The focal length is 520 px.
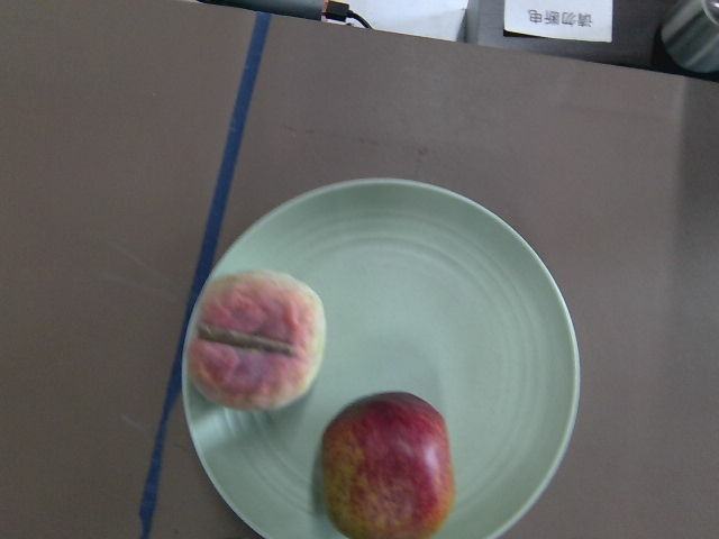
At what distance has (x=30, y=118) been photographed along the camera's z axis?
1.142 feet

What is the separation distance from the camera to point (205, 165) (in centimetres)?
34.3

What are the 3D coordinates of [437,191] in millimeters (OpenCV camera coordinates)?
(46, -46, 310)

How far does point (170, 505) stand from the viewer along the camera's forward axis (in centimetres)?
32.1

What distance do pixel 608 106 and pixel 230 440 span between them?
1.053 ft

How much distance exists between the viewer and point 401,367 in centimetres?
32.0

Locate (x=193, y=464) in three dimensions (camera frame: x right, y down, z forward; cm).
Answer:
(-10.4, 12.3, 32.4)

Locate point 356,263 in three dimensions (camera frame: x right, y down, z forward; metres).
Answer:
(-0.003, -0.003, 0.325)

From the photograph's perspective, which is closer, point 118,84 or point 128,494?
point 128,494

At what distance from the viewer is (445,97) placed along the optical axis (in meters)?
0.345

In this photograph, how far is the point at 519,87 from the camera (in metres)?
0.345

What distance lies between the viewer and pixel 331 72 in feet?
1.144

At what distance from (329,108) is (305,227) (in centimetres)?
8.8

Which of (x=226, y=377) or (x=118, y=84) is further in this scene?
(x=118, y=84)

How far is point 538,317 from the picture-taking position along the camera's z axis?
30.9 cm

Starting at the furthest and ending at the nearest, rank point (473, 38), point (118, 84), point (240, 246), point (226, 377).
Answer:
1. point (473, 38)
2. point (118, 84)
3. point (240, 246)
4. point (226, 377)

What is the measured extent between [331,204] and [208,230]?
0.087 m

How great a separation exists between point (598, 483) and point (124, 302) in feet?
1.047

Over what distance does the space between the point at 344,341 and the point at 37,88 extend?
269 millimetres

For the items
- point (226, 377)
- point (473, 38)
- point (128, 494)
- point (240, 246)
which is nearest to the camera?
point (226, 377)

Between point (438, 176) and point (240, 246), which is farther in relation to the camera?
point (438, 176)

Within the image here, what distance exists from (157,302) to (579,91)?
12.17 inches

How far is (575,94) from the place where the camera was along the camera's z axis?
34.4 centimetres
